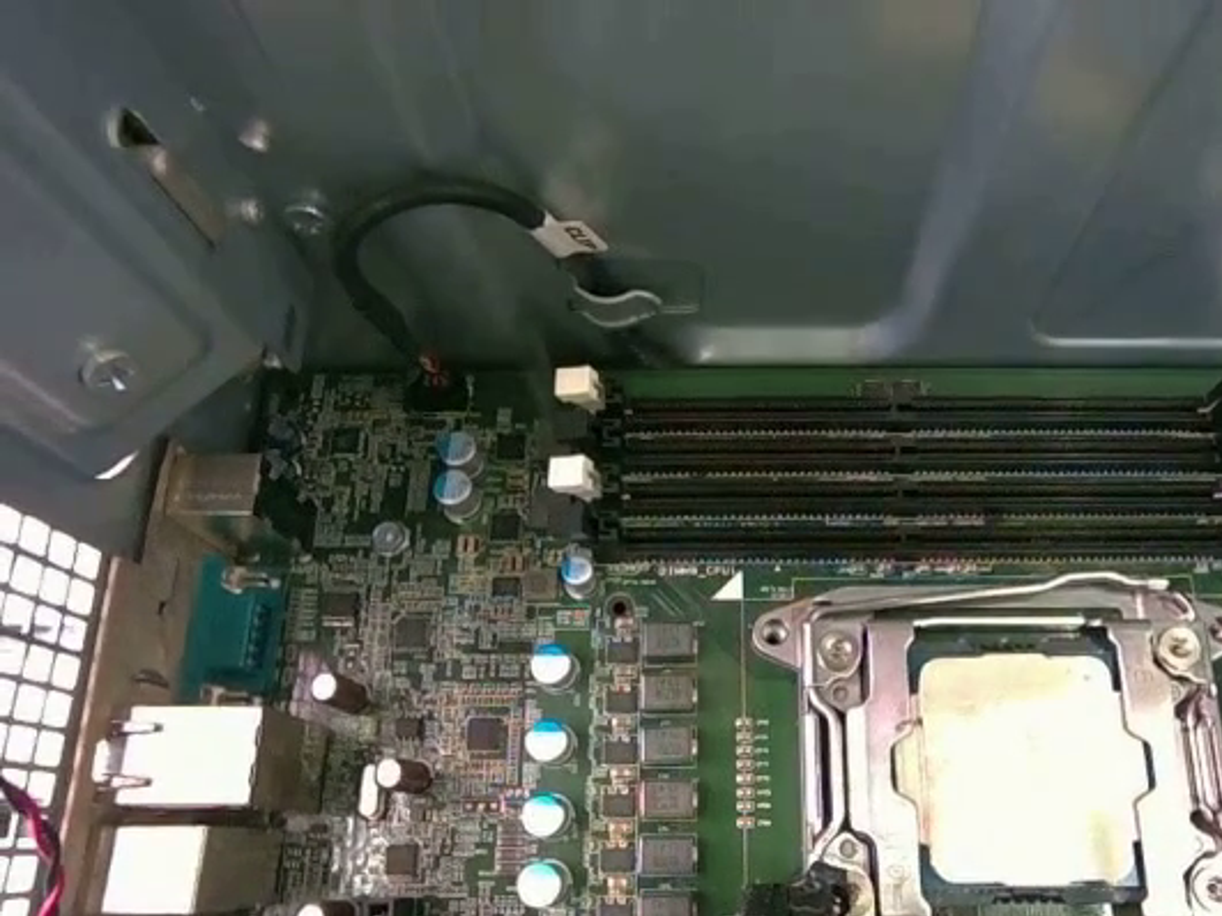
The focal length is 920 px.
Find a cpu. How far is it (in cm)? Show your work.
Pixel: (1022, 769)
Endpoints: (894, 769), (1149, 769)
Apparent span = 1149 - 894 = 255 px
Physical span ≈ 5.0 cm
Depth = focal length · physical span / apparent span = 920 · 5.0 / 255 = 18.0 cm
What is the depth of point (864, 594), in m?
0.19
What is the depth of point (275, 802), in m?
0.16
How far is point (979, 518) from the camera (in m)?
0.20
